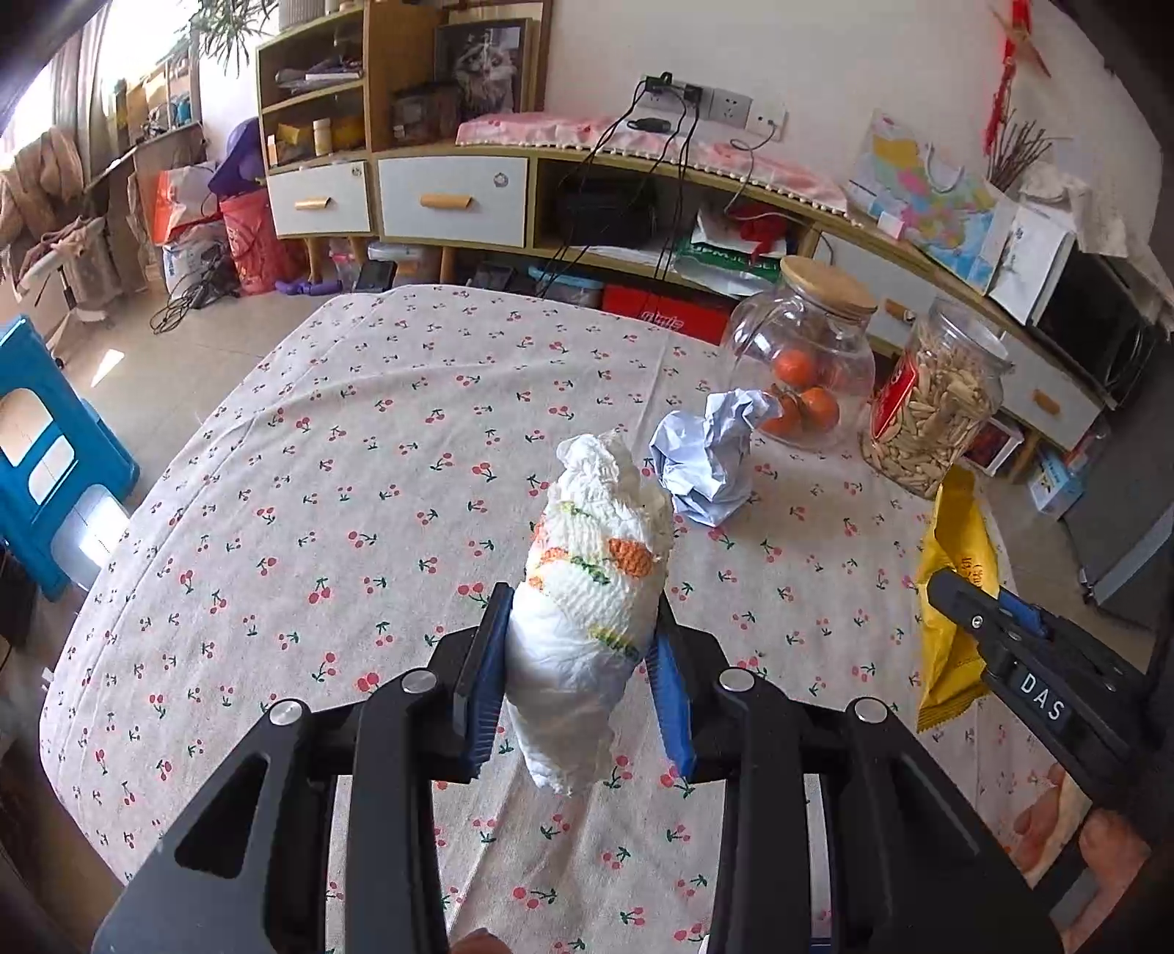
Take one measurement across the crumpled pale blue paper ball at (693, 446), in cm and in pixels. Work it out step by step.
Physical span ≈ 6.1 cm
Edge pixels: (652, 434), (747, 462)
Span in pixels = √((747 - 652)² + (462 - 434)²) = 99 px
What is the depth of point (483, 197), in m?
0.776
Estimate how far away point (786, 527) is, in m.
0.287
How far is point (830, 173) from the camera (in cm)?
73.0
